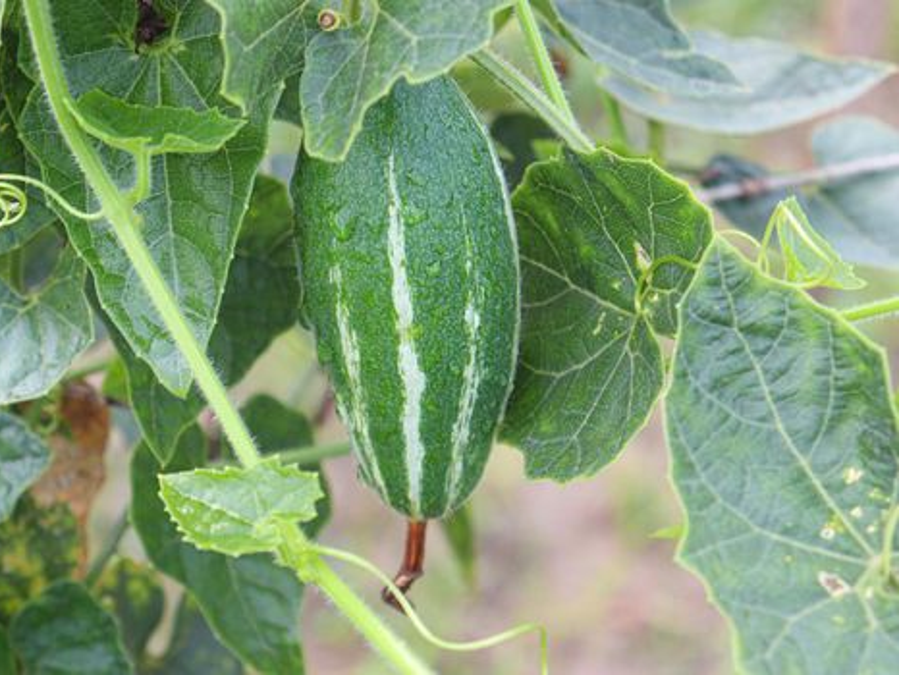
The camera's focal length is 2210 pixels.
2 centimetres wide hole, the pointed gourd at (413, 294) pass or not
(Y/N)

N.

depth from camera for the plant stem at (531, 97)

47.3 centimetres.

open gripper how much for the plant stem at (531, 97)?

0.4 centimetres.

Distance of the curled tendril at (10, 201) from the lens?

48.7 centimetres.

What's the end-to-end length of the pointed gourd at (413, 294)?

8.8 centimetres.

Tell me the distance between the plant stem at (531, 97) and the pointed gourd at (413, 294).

5.6 centimetres.

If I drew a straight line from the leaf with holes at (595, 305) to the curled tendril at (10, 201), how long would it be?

13.0 centimetres.

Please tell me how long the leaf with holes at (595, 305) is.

6.9 centimetres.

